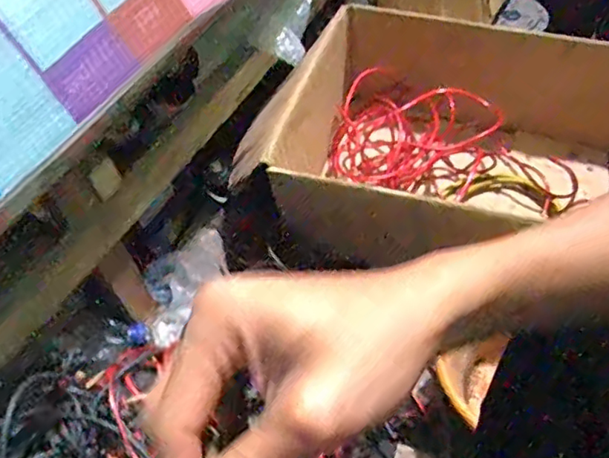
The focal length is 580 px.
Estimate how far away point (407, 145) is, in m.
0.90
